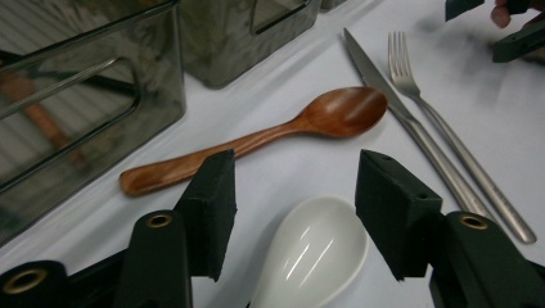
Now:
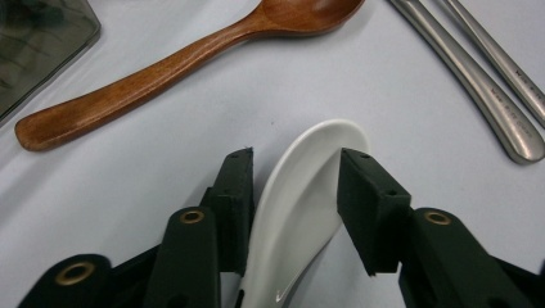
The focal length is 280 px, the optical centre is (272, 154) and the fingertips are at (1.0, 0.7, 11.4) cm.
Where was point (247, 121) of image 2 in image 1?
[286, 197]
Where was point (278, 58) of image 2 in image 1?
[312, 151]
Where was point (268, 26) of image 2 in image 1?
[309, 127]
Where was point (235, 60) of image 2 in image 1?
[281, 149]
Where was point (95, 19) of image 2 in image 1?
[184, 104]
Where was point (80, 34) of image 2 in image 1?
[172, 113]
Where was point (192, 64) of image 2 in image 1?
[251, 148]
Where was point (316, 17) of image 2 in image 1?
[344, 125]
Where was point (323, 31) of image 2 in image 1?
[348, 136]
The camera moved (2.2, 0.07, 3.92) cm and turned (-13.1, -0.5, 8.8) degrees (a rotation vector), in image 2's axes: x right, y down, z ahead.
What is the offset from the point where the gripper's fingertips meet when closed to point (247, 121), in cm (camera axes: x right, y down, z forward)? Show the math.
Same point in image 1: (286, 197)
Lens distortion: small
With the camera's turn undone = (286, 197) rotated by (13.1, 0.5, -8.8) degrees = (290, 130)
Shift in x = 290 − 247 = 43 px
Pixels from centre = 290 − 272 = 18 px
Depth = (focal length × move right − pixels from centre × move ahead) / shift = (280 × 2.2 − 18 × 3.92) / 43 = (616 − 70.56) / 43 = 545.44 / 43 = 12.7 cm
Right of the camera = (x − centre x) × depth / focal length = (247 − 272) × 12.7 / 280 = -1.1 cm
Down from the camera = (y − centre y) × depth / focal length = (121 − 154) × 12.7 / 280 = -1.5 cm
From the fingertips = (right, down, depth) − fingertips = (-1.1, -1.5, 12.7) − (1.0, 0.7, 11.4) = (-2.1, -2.2, 1.3) cm
Is that point where the fingertips would close? no
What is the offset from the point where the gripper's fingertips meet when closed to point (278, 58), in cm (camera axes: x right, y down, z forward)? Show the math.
Same point in image 1: (312, 151)
Lens distortion: small
With the camera's turn undone = (312, 151) rotated by (13.1, 0.5, -8.8) degrees = (310, 79)
Shift in x = 310 − 278 = 32 px
Pixels from centre = 310 − 272 = 38 px
Depth = (focal length × move right − pixels from centre × move ahead) / shift = (280 × 2.2 − 38 × 3.92) / 32 = (616 − 148.96) / 32 = 467.04 / 32 = 14.6 cm
Right of the camera = (x − centre x) × depth / focal length = (278 − 272) × 14.6 / 280 = 0.3 cm
Down from the camera = (y − centre y) × depth / focal length = (58 − 154) × 14.6 / 280 = -5.0 cm
From the fingertips = (right, down, depth) − fingertips = (0.3, -5.0, 14.6) − (1.0, 0.7, 11.4) = (-0.7, -5.7, 3.2) cm
Is that point where the fingertips would close? no
